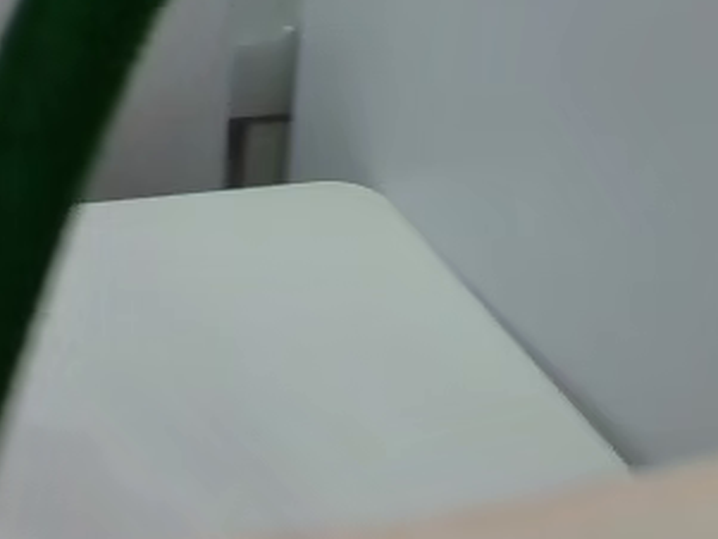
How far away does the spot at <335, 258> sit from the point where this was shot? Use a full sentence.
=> The spot at <335, 258> lies at roughly 29.9 inches from the camera.
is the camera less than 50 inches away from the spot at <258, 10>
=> Yes
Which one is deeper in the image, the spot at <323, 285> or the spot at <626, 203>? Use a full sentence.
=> Comparing the spot at <626, 203> with the spot at <323, 285>, the object at greater depth is the spot at <323, 285>.
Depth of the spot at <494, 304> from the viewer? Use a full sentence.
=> From where the picture was taken, the spot at <494, 304> is about 28.5 inches away.
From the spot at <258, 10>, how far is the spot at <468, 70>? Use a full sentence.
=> Taking depth into account, the spot at <258, 10> and the spot at <468, 70> are 12.7 inches apart.
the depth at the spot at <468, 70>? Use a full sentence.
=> Looking through the camera, the spot at <468, 70> is about 28.6 inches away.
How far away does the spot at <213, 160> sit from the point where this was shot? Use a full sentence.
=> The distance from the camera to the spot at <213, 160> is 37.1 inches.
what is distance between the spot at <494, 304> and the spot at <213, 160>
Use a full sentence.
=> Measured in 3D, the distance from the spot at <494, 304> to the spot at <213, 160> is 11.2 inches.
